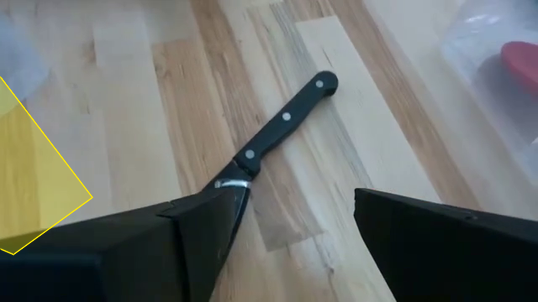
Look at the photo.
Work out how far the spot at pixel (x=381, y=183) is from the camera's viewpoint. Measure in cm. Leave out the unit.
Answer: 19.7
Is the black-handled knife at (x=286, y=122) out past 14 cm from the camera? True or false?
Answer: true
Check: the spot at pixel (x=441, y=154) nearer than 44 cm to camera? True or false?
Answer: true
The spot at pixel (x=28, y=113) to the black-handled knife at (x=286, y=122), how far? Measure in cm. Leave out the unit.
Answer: 19.1
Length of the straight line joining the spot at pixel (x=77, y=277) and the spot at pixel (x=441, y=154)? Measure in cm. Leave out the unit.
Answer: 23.5
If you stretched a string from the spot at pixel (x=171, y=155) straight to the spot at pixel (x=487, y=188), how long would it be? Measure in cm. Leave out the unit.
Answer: 23.3
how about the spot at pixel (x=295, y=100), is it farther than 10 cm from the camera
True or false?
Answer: true
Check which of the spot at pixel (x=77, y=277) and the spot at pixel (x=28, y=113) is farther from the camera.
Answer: spot at pixel (x=28, y=113)
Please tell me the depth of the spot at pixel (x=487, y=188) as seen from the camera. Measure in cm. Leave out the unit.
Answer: 20.0
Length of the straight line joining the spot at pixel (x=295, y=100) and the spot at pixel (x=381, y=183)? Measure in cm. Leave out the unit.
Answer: 8.8
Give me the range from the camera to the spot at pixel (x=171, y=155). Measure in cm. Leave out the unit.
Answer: 19.5
